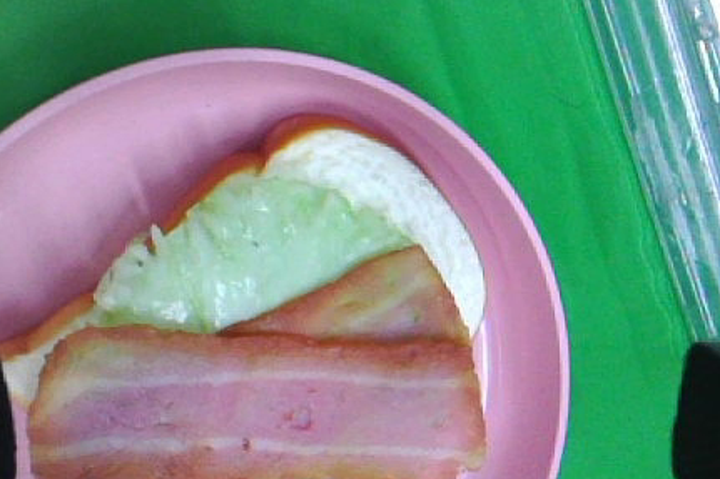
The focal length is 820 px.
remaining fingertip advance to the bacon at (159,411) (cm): 9.1
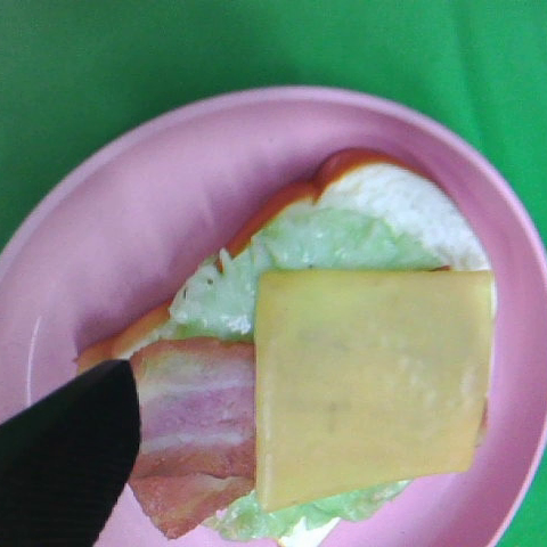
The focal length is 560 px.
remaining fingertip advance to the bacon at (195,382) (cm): 4.9
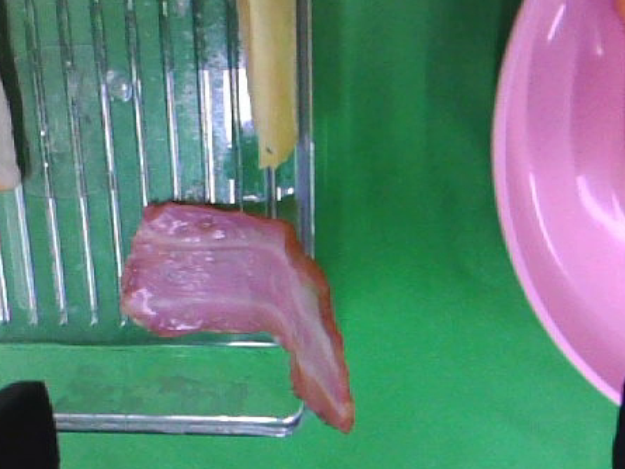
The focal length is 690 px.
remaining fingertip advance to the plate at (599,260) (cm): 11.5
